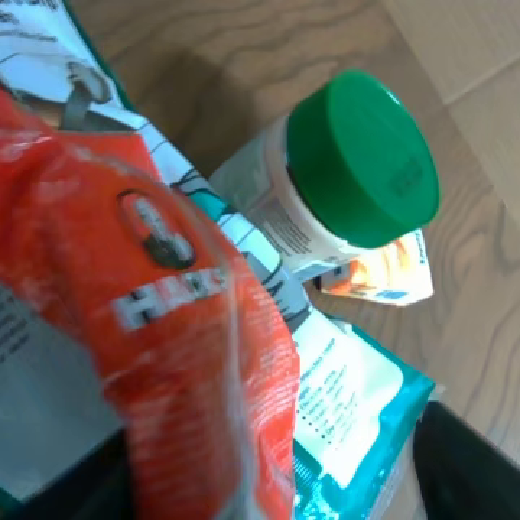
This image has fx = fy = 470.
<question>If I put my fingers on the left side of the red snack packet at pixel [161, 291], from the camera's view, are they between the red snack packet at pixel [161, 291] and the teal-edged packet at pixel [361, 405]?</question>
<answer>no</answer>
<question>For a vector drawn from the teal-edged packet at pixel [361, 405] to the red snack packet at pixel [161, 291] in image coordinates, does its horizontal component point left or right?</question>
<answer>left</answer>
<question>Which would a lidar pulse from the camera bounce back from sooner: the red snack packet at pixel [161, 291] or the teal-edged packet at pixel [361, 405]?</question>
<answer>the red snack packet</answer>
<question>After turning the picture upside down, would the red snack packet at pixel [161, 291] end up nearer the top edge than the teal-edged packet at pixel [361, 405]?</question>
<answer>no</answer>
